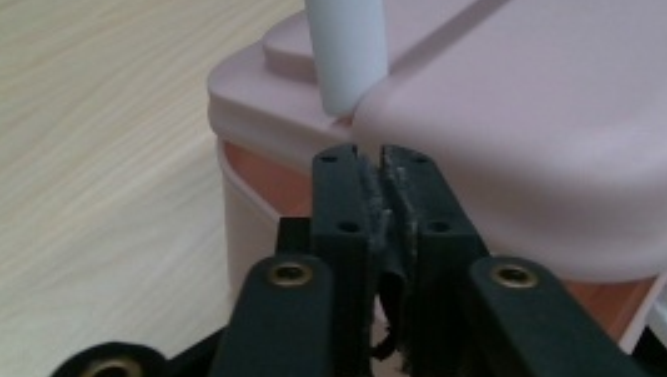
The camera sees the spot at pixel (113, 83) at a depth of 37.7 centimeters.
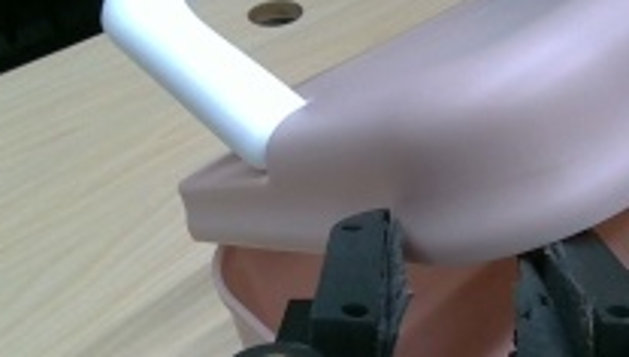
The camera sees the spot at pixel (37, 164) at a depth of 47.7 centimeters.
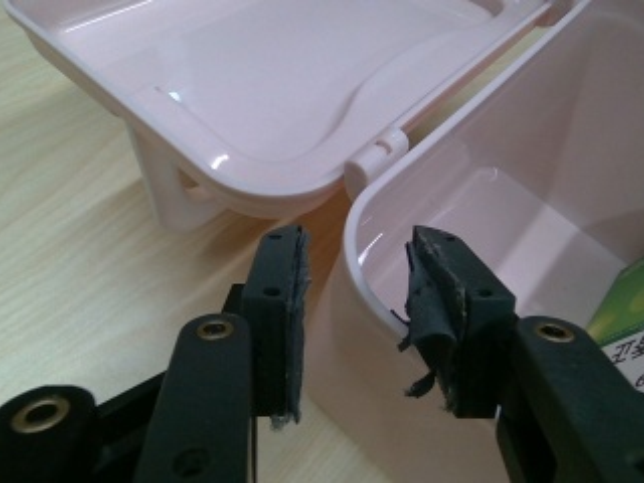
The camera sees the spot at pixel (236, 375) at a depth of 6.1 centimeters.
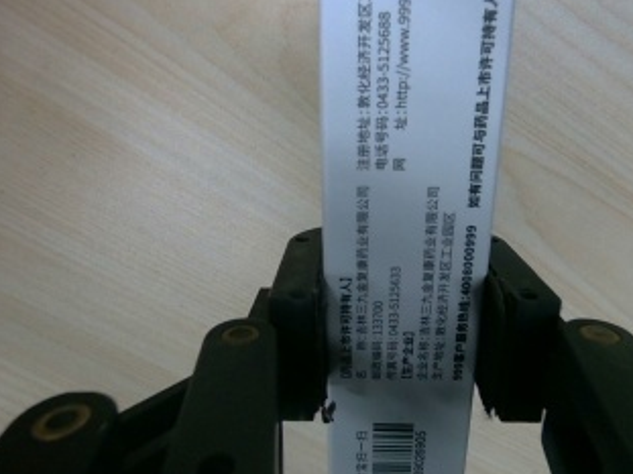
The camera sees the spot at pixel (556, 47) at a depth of 14.7 centimeters.
